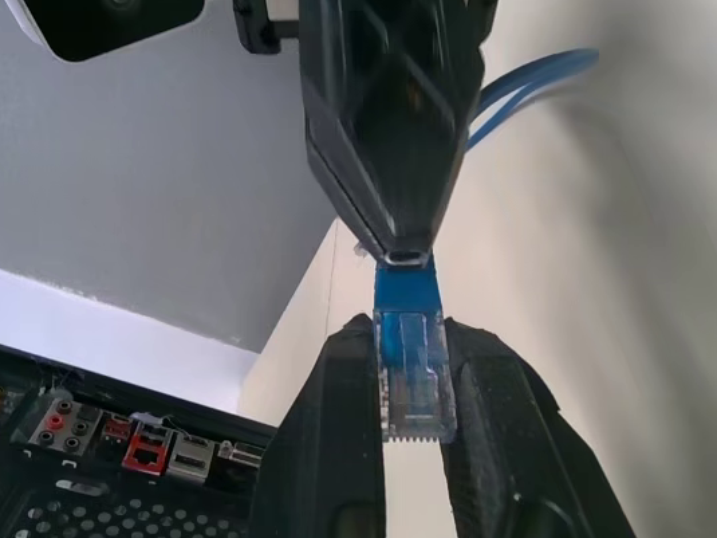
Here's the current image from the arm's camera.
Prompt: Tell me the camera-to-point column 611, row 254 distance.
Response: 181 millimetres.

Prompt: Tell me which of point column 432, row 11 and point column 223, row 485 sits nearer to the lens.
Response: Point column 432, row 11.

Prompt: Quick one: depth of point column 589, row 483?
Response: 61 millimetres.

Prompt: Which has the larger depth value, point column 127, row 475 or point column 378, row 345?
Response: Point column 127, row 475.

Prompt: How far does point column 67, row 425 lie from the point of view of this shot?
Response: 267 millimetres.

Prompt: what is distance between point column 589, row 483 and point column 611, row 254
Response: 137 millimetres.

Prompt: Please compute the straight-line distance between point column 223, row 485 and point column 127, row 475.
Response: 48 millimetres.

